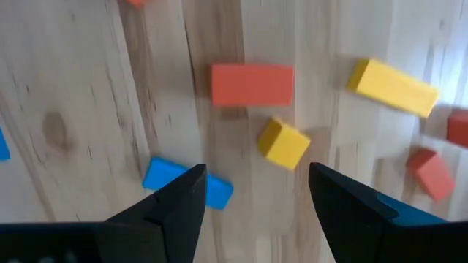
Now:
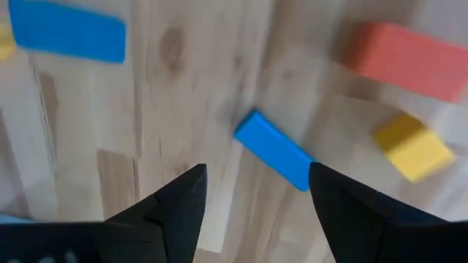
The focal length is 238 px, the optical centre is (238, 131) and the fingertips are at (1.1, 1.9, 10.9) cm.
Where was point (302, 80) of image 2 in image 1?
[183, 120]
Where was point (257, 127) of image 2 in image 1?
[159, 171]
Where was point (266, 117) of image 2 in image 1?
[167, 158]
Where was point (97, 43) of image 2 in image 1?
out of view
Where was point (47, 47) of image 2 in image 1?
out of view
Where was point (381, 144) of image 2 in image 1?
[261, 148]
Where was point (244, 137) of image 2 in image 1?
[151, 183]
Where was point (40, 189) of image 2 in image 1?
out of view
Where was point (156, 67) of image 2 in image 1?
[46, 152]
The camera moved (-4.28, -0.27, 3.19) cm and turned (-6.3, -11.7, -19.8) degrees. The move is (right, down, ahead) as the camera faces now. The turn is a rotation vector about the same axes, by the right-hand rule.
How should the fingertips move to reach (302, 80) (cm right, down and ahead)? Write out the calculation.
In image 1: (183, 120)
Lens distortion: small
With the camera's turn undone = (183, 120) rotated by (6.3, 11.7, 19.8) degrees = (243, 85)
Shift in x = 243 - 302 = -59 px
Pixels from centre = 243 - 238 = 5 px
Depth = (focal length × move right - pixels from centre × move ahead) / shift = (238 × (-4.28) - 5 × 3.19) / (-59) = (-1018.64 - 15.95) / (-59) = -1034.59 / (-59) = 17.5 cm
Right of the camera = (x - centre x) × depth / focal length = (302 - 238) × 17.5 / 238 = 4.7 cm
Down from the camera = (y - centre y) × depth / focal length = (80 - 131) × 17.5 / 238 = -3.8 cm
Offset = (right, down, depth) - fingertips = (4.7, -3.8, 17.5) - (1.1, 1.9, 10.9) = (3.6, -5.7, 6.6) cm
Between the fingers? no
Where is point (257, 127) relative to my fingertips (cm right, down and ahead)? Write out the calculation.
In image 1: (159, 171)
Lens distortion: small
With the camera's turn undone = (159, 171) rotated by (6.3, 11.7, 19.8) degrees = (206, 124)
Shift in x = 206 - 257 = -51 px
Pixels from centre = 206 - 238 = -32 px
Depth = (focal length × move right - pixels from centre × move ahead) / shift = (238 × (-4.28) - (-32) × 3.19) / (-51) = (-1018.64 - (-102.08)) / (-51) = -916.56 / (-51) = 18.0 cm
Right of the camera = (x - centre x) × depth / focal length = (257 - 238) × 18.0 / 238 = 1.4 cm
Down from the camera = (y - centre y) × depth / focal length = (127 - 131) × 18.0 / 238 = -0.3 cm
Offset = (right, down, depth) - fingertips = (1.4, -0.3, 18.0) - (1.1, 1.9, 10.9) = (0.3, -2.2, 7.1) cm
Between the fingers? no
